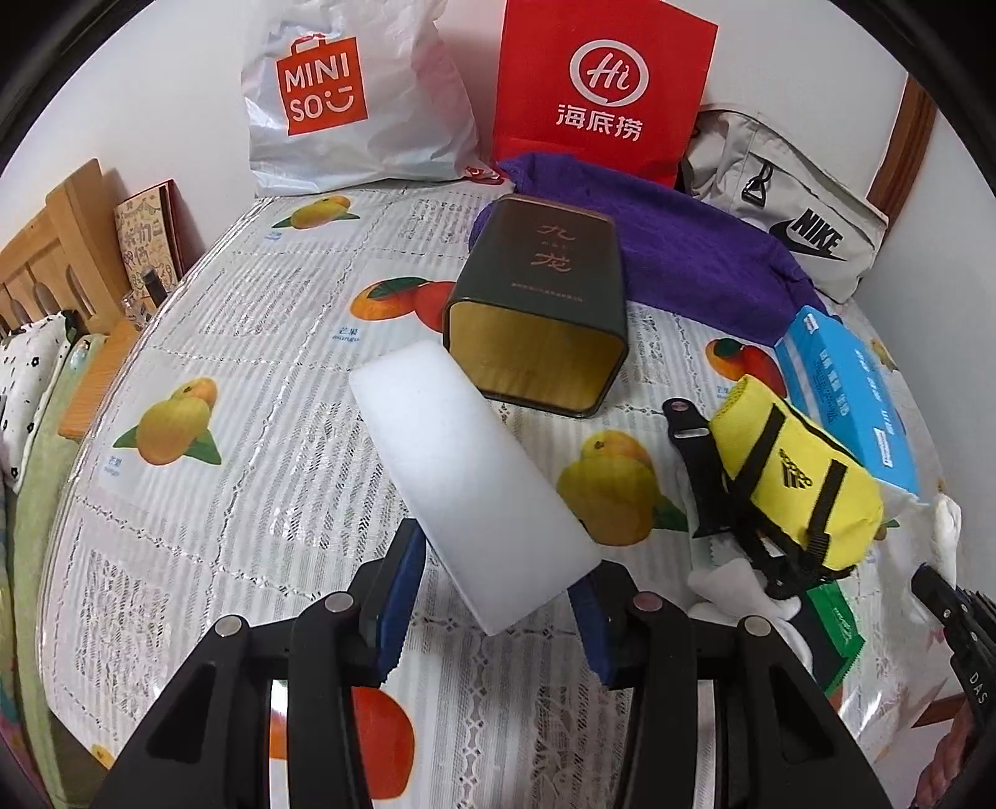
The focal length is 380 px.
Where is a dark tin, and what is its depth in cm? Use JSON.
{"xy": [541, 318], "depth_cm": 14.9}
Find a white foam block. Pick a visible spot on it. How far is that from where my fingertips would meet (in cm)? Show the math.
Where the fingertips would meet: at (491, 532), depth ~ 13.1 cm
White foam block: at (460, 479), depth ~ 8.6 cm
Ahead = object depth - fingertip depth = 8.6 - 13.1 = -4.5 cm
Right of the fingertips ~ -0.7 cm
Down from the fingertips ~ -2.4 cm
Distance = sqrt(ahead**2 + right**2 + down**2) = sqrt((-4.5)**2 + (-0.7)**2 + (-2.4)**2) = 5.1 cm
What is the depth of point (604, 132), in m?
0.317
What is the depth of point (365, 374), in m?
0.098
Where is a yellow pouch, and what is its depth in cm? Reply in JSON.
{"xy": [797, 479], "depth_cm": 13.6}
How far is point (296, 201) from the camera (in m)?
0.312
